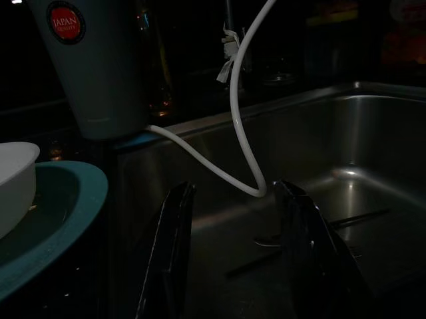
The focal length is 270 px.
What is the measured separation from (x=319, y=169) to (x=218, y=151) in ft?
0.79

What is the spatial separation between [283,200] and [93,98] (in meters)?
0.35

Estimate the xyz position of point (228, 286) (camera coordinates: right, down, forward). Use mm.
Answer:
(21, 194, 405)

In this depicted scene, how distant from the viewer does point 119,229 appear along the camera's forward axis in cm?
24.4

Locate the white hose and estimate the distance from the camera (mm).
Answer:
[238,126], 350 mm

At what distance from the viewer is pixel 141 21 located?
419 mm

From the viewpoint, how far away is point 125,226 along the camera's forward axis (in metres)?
0.27

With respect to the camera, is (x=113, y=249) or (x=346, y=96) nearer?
(x=113, y=249)

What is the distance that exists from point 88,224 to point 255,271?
312mm

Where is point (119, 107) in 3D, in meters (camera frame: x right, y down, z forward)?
(-0.137, -0.072, 0.388)

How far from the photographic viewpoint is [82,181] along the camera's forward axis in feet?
0.79

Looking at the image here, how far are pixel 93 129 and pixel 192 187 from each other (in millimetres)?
338

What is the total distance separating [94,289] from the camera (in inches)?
6.31

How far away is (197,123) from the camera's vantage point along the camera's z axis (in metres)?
0.48

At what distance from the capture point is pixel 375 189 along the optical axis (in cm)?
54.7

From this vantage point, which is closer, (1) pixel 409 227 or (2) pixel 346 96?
(1) pixel 409 227

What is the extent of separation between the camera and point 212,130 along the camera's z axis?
47.9 cm

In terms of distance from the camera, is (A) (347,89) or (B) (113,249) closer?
(B) (113,249)
